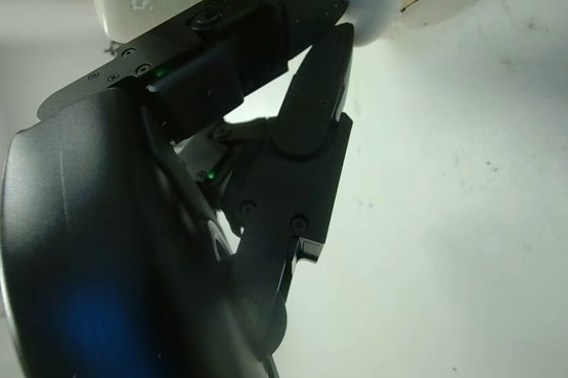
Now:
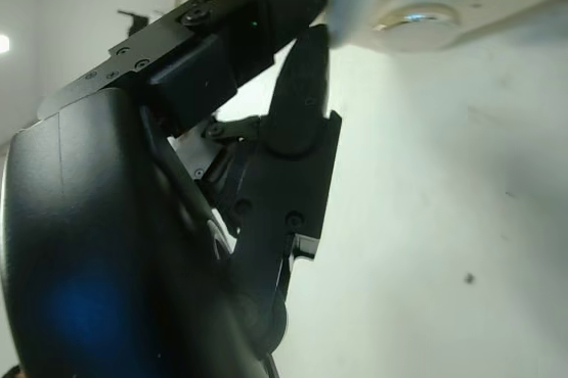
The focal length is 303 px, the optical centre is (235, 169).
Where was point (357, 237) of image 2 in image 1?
[417, 232]
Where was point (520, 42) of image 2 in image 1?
out of view
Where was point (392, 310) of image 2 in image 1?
[491, 299]
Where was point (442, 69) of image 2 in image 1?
[454, 36]
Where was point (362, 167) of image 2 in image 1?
[396, 158]
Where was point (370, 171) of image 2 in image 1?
[407, 159]
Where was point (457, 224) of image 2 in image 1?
[536, 183]
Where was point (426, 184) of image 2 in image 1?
[481, 153]
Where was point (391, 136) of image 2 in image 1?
[418, 117]
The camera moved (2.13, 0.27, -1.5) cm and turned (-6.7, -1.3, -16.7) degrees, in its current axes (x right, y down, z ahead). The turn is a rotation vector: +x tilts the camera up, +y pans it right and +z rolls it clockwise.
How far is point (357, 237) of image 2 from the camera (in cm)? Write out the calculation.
Same point in image 1: (417, 232)
Lens distortion: small
With the camera's turn undone = (417, 232) rotated by (6.7, 1.3, 16.7) degrees = (401, 246)
Shift in x = 401 - 357 = 44 px
Pixels from centre = 401 - 235 = 166 px
Depth = (focal length * move right - pixels from centre * move ahead) / shift = (303 * 2.13 - 166 * (-1.5)) / 44 = (645.39 - (-249)) / 44 = 894.39 / 44 = 20.3 cm
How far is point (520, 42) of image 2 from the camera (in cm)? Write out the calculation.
Same point in image 1: out of view, so can't triangulate
Depth ≈ 11.5 cm
